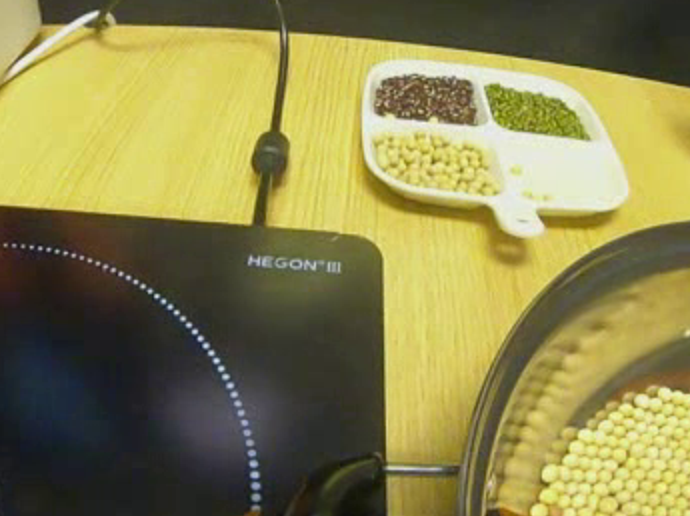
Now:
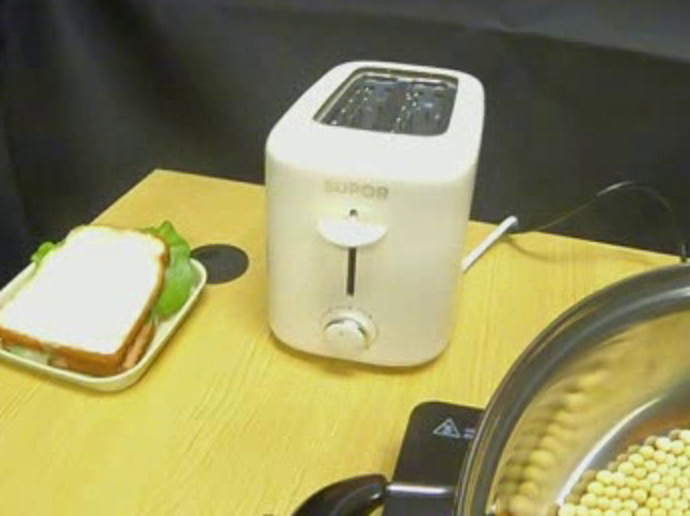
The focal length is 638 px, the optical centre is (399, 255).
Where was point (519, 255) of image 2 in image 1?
[101, 50]
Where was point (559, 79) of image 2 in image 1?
out of view
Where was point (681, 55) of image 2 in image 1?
out of view
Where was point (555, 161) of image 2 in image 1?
out of view
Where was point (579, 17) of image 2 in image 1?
out of view
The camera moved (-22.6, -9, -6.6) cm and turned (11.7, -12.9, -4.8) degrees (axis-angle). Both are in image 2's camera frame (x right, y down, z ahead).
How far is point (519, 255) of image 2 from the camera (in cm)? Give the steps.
Same point in image 1: (101, 50)
Lens distortion: too large to triangulate
Depth ~ 56.1 cm
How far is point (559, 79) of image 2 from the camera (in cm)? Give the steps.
Same point in image 1: out of view, so can't triangulate
Depth ~ 60.3 cm
